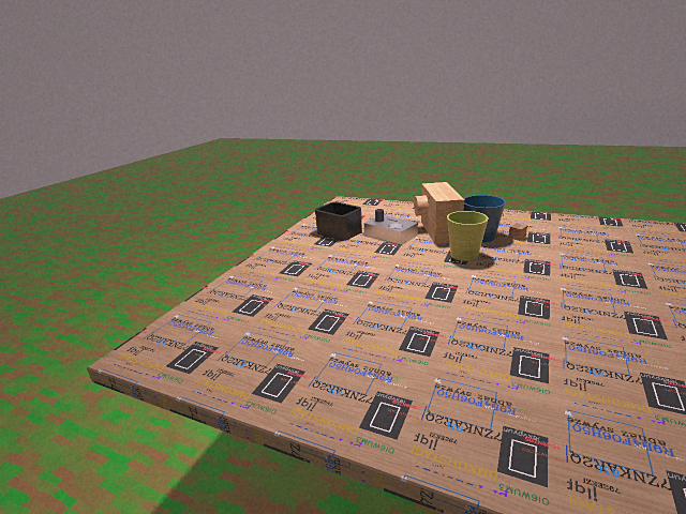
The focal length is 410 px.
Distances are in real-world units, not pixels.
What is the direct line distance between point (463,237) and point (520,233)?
18.1 centimetres
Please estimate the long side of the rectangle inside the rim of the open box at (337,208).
8.4 centimetres
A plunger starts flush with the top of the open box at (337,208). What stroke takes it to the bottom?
5.4 centimetres
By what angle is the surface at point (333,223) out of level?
90 deg
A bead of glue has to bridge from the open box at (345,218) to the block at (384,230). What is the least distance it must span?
1.3 centimetres
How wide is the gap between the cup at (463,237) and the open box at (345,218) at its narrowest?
22.3 centimetres
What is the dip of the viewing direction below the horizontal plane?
25 deg
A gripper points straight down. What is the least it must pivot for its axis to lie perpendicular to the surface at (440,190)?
0 deg
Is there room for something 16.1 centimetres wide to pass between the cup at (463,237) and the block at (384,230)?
No
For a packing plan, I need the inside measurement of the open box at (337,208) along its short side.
6.5 centimetres
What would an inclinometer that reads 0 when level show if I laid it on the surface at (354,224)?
90 deg
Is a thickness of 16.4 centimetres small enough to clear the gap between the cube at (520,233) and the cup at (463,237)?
No
